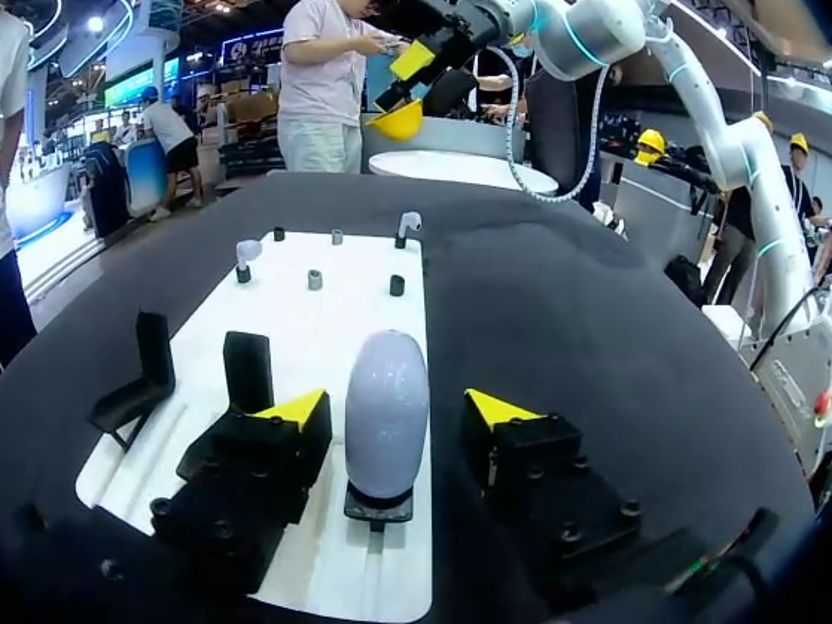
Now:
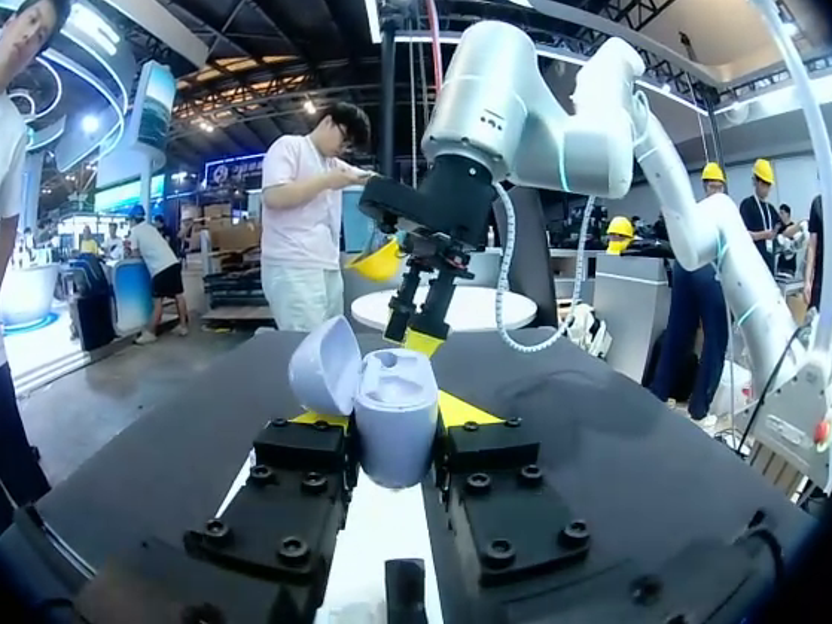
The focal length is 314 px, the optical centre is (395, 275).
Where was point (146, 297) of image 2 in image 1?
[160, 173]
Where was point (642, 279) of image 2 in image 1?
[667, 197]
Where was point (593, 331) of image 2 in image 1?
[611, 226]
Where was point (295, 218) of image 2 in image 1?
[315, 74]
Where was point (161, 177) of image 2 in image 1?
[175, 61]
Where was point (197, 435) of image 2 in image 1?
[191, 253]
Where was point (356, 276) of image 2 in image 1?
[376, 133]
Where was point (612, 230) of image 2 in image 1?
[643, 140]
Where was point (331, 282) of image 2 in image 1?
[349, 137]
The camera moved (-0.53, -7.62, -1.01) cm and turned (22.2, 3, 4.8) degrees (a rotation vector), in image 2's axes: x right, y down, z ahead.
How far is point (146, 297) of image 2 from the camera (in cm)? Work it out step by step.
Match in image 1: (160, 173)
Lens distortion: too large to triangulate
Depth ≈ 227.3 cm
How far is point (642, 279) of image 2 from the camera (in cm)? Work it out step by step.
Match in image 1: (667, 197)
Lens distortion: too large to triangulate
Depth ≈ 144.4 cm
